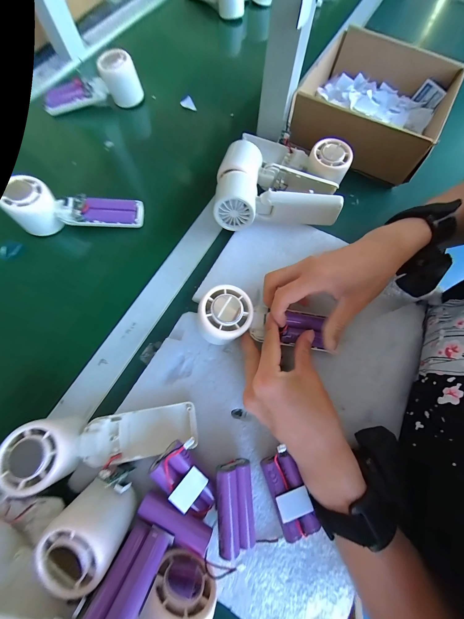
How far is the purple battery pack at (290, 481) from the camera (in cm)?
22.6
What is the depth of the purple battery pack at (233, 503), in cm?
21.3
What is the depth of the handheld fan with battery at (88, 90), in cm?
40.1
